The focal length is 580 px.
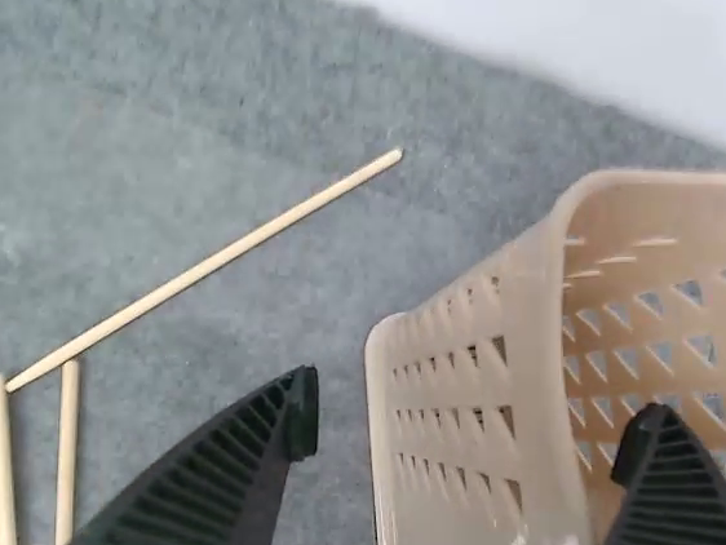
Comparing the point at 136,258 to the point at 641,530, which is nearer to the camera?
the point at 641,530

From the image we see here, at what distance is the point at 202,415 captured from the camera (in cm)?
23.9

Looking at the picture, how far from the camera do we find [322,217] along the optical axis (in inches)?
10.57

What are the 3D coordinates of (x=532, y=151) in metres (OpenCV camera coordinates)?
(0.087, -0.062, 0.299)

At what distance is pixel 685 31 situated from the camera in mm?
272

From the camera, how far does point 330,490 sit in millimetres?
243

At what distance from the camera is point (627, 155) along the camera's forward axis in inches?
12.23

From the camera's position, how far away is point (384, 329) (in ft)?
0.84

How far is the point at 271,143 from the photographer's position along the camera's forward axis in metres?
0.27

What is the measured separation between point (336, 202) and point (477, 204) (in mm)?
70

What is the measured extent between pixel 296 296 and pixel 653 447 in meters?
0.18

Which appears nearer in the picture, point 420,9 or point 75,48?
point 75,48

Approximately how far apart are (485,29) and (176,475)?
0.908 feet

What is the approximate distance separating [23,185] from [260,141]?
100 mm

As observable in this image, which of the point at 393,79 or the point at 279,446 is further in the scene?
the point at 393,79

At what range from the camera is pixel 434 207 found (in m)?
0.28

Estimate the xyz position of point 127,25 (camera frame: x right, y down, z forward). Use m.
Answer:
(-0.107, -0.113, 0.269)

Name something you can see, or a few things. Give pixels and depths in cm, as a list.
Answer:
- stray chopstick [211, 269]: 25.2 cm
